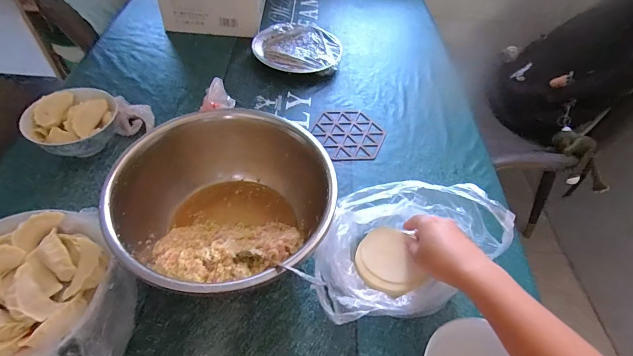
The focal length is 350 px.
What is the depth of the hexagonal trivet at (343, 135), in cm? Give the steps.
Edges: (311, 132), (385, 132)
Actual size ≈ 13.5 cm
Apparent size = 385 − 311 = 74 px
Distance = focal length × actual size ÷ apparent size = 350 × 13.5 ÷ 74 = 63.9 cm
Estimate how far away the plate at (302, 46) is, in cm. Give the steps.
Edges: (251, 42), (342, 55)
Actual size ≈ 20.3 cm
Apparent size = √((342 − 251)² + (55 − 42)²) = 92 px
Distance = focal length × actual size ÷ apparent size = 350 × 20.3 ÷ 92 = 77.2 cm
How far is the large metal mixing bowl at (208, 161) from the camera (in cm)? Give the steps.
Edges: (100, 200), (336, 200)
Actual size ≈ 29.9 cm
Apparent size = 336 − 100 = 236 px
Distance = focal length × actual size ÷ apparent size = 350 × 29.9 ÷ 236 = 44.3 cm
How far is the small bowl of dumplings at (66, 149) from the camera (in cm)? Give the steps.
Edges: (19, 123), (114, 123)
Actual size ≈ 14.9 cm
Apparent size = 114 − 19 = 95 px
Distance = focal length × actual size ÷ apparent size = 350 × 14.9 ÷ 95 = 54.9 cm
